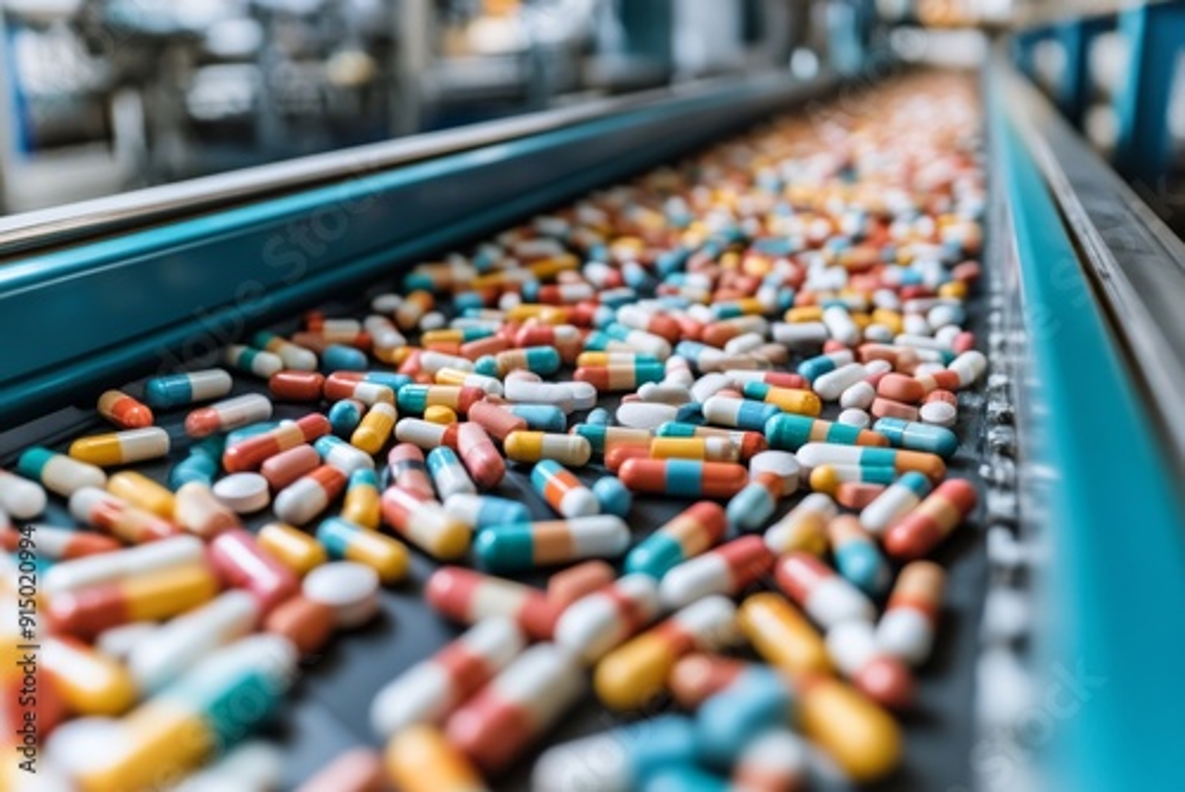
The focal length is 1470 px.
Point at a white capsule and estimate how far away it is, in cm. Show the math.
Pixel: (124, 563)
Edges: (46, 582), (205, 546)
Span in the image = √((205 - 46)² + (582 - 546)²) = 163 px
Real span ≈ 1.9 cm
Distance from the camera = focal length × real span / span in the image = 1470 × 1.9 / 163 = 17.1 cm
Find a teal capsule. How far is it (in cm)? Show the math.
Pixel: (814, 432)
Edges: (766, 430), (882, 439)
Span in the image = √((882 - 766)² + (439 - 430)²) = 116 px
Real span ≈ 1.8 cm
Distance from the camera = focal length × real span / span in the image = 1470 × 1.8 / 116 = 22.8 cm
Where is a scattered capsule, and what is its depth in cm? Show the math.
Pixel: (551, 541)
Edges: (475, 551), (629, 532)
Span in the image = √((629 - 475)² + (551 - 532)²) = 155 px
Real span ≈ 1.9 cm
Distance from the camera = focal length × real span / span in the image = 1470 × 1.9 / 155 = 18.0 cm
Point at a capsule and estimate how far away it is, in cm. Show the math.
Pixel: (133, 598)
Edges: (53, 617), (216, 579)
Span in the image = √((216 - 53)² + (617 - 579)²) = 167 px
Real span ≈ 1.9 cm
Distance from the camera = focal length × real span / span in the image = 1470 × 1.9 / 167 = 16.7 cm
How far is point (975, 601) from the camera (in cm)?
17.6
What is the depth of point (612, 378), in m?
0.250
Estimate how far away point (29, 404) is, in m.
0.223
